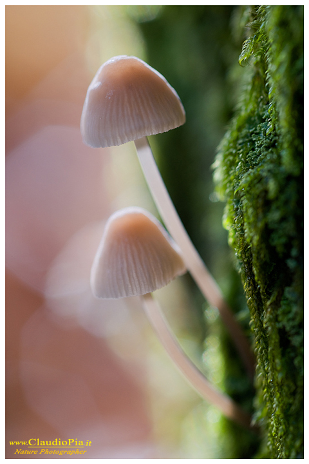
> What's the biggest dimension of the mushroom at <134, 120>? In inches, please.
1.6 in.
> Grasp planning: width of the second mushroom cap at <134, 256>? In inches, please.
0.5 in.
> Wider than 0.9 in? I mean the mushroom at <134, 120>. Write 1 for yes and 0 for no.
0
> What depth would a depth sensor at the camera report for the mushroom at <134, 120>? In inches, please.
2.1 in.
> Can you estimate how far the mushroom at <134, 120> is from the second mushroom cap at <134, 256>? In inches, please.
0.7 in.
